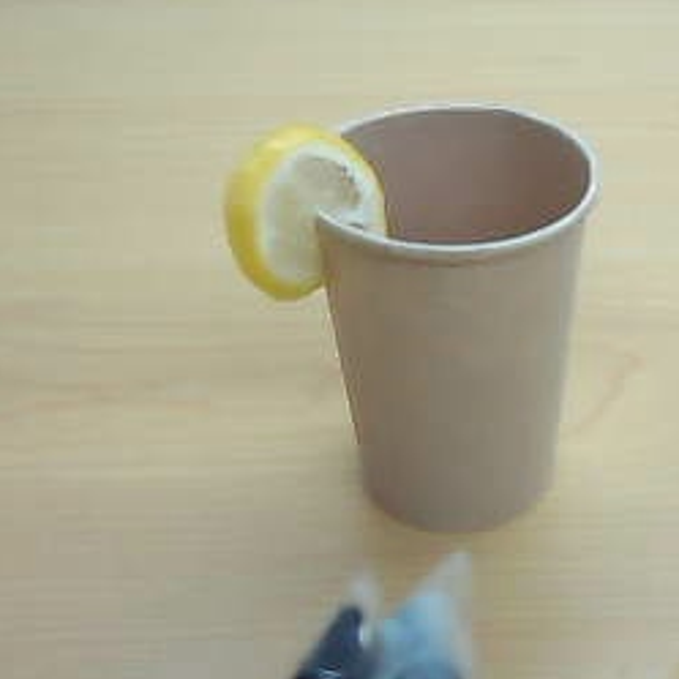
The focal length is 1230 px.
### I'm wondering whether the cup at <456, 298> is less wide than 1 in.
No

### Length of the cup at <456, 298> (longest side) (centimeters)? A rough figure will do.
11 cm

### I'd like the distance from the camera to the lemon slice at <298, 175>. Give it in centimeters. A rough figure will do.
28 cm

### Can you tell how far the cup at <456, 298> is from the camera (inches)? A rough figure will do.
11 in

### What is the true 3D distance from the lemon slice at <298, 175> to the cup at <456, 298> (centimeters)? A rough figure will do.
5 cm

